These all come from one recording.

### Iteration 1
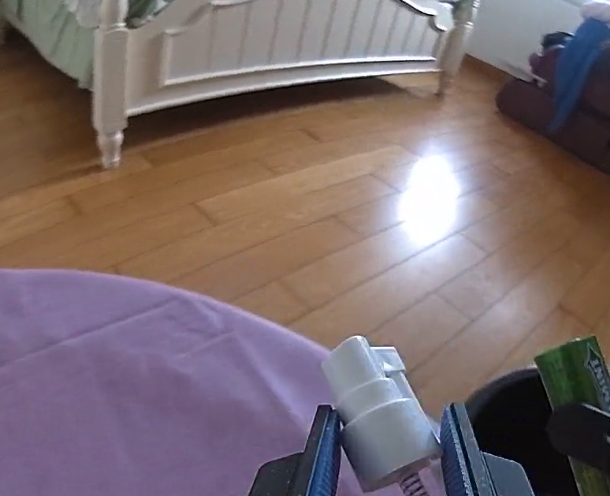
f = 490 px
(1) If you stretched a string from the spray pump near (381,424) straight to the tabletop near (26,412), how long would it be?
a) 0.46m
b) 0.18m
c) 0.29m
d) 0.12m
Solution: b) 0.18m
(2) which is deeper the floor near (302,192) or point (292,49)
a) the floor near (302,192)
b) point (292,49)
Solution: b) point (292,49)

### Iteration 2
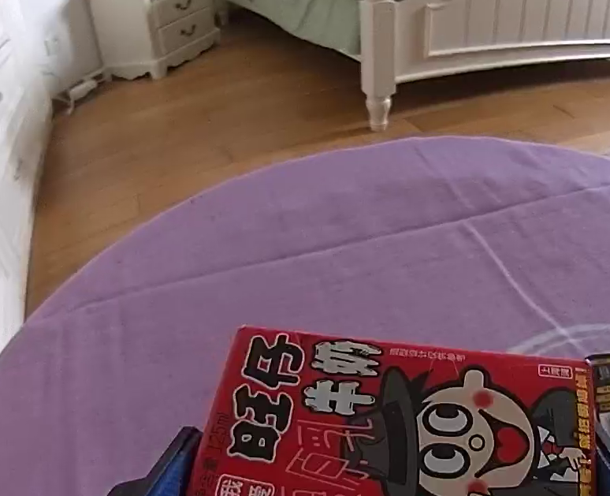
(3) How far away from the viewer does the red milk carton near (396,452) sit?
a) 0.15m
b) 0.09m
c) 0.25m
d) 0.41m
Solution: b) 0.09m

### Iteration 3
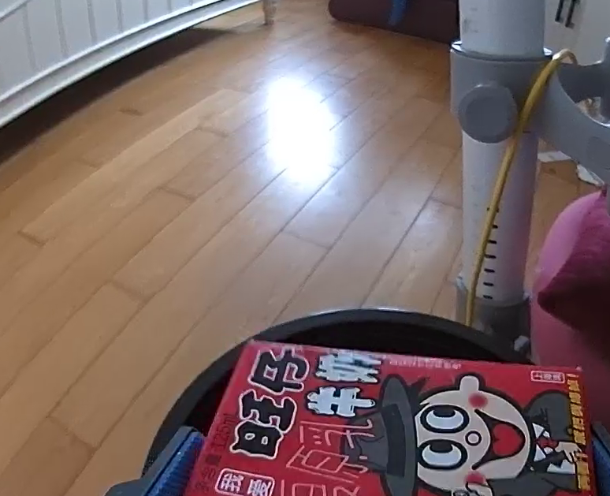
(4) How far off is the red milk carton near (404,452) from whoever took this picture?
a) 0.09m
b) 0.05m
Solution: a) 0.09m
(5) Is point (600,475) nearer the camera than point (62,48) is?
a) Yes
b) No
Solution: a) Yes

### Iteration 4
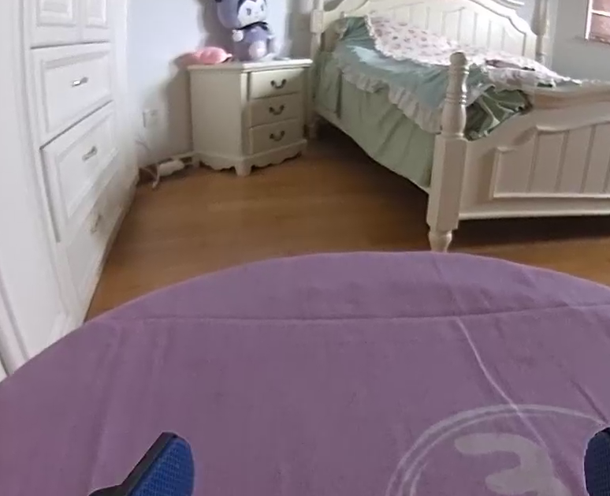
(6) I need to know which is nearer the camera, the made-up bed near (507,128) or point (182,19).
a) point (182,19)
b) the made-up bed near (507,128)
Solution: b) the made-up bed near (507,128)
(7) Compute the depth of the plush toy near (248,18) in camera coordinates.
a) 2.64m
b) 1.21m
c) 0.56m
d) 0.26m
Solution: a) 2.64m
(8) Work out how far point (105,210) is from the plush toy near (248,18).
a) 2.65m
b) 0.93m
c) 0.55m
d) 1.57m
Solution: d) 1.57m
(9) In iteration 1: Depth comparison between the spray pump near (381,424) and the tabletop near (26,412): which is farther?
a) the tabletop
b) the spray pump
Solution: a) the tabletop
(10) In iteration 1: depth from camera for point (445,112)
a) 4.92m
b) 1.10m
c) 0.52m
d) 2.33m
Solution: d) 2.33m
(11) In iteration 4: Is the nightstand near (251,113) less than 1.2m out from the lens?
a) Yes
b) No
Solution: b) No
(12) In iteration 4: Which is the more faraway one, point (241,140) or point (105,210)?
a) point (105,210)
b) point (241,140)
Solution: b) point (241,140)
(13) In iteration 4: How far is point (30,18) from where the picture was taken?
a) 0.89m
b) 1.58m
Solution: a) 0.89m
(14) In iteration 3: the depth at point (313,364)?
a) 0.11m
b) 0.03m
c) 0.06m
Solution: a) 0.11m
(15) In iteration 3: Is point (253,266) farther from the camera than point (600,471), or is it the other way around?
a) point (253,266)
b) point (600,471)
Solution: a) point (253,266)
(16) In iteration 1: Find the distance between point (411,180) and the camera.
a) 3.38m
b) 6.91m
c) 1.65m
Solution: c) 1.65m
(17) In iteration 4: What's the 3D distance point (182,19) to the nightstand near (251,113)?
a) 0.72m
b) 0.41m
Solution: a) 0.72m
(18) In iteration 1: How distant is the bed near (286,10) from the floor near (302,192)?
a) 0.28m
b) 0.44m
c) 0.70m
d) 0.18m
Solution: c) 0.70m
